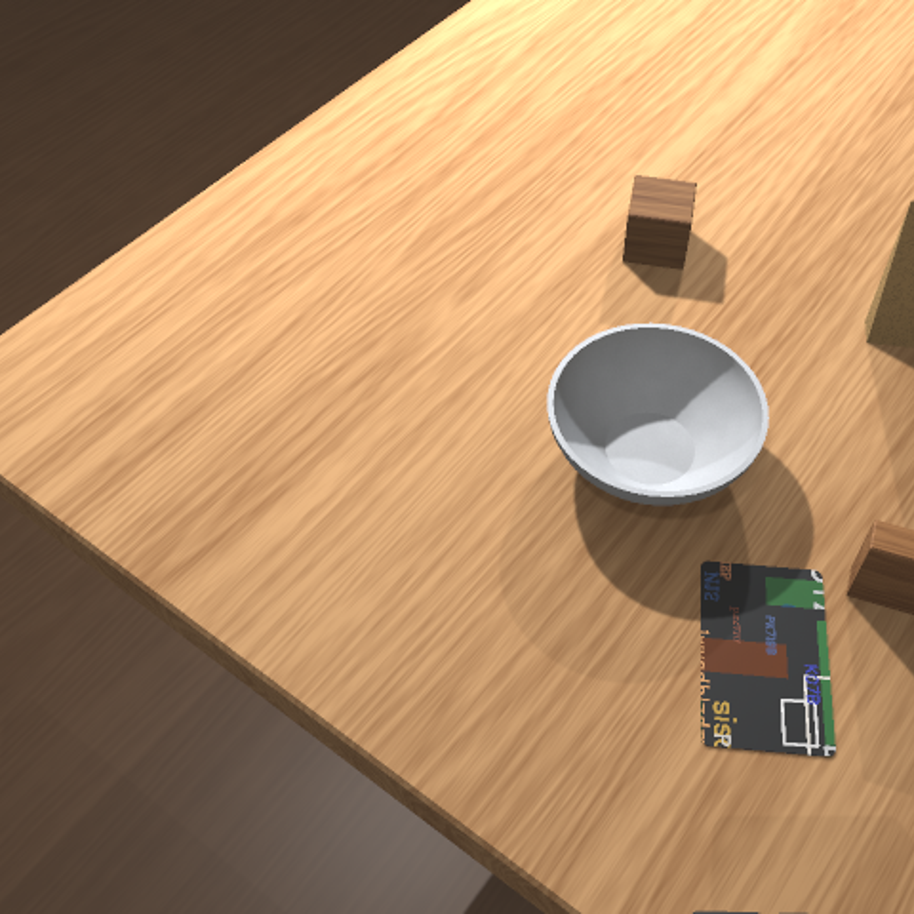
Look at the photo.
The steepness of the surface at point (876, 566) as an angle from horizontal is 90°.
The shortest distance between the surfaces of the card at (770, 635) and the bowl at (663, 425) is 28 mm.
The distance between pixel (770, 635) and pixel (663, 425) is 117 mm.
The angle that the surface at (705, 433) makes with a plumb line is 54°.
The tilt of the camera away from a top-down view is 36°.
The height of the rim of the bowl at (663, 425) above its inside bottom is 33 mm.
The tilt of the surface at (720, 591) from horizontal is 0°.
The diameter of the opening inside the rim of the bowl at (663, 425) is 95 mm.
